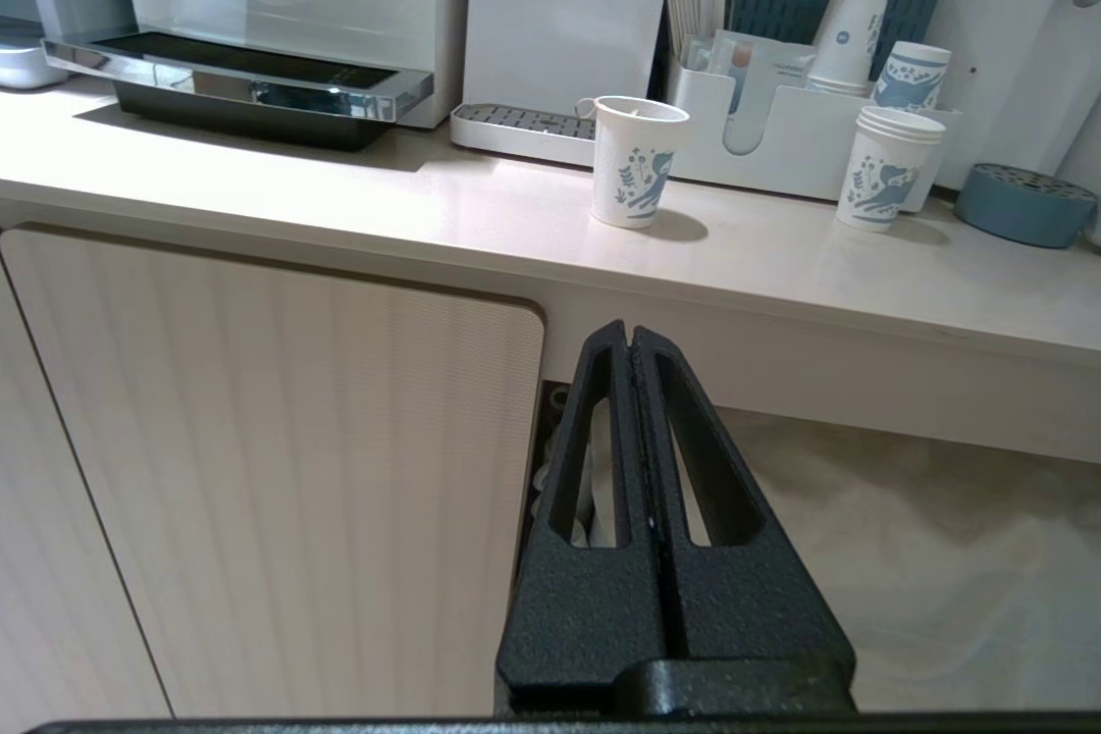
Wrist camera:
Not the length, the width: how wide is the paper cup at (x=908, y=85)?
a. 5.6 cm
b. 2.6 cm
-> a. 5.6 cm
